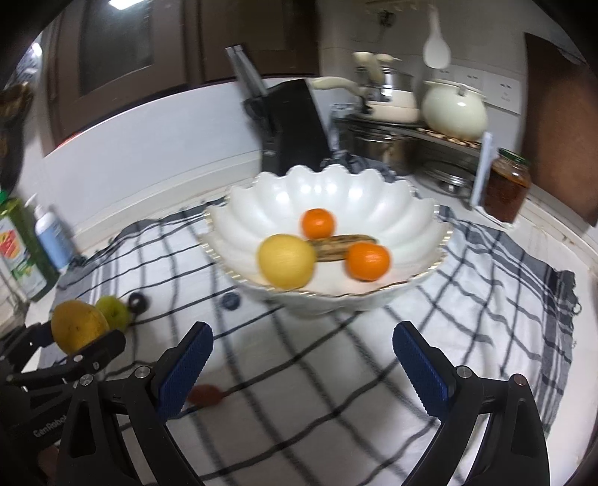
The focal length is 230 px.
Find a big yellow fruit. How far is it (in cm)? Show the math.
Position in the image: (285, 258)
Opposite edges: (257, 254), (313, 269)
Apparent size = √((313 − 257)² + (269 − 254)²) = 58 px
True size ≈ 5.7 cm
Depth = focal length × true size / apparent size = 230 × 5.7 / 58 = 22.6 cm
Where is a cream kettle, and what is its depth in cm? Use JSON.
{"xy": [453, 108], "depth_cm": 32.2}
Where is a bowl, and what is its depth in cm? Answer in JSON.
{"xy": [366, 205], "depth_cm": 34.6}
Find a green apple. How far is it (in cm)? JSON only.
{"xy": [117, 314], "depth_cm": 19.0}
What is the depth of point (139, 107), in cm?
30.8
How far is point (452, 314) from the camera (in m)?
0.206
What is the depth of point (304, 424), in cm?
14.2
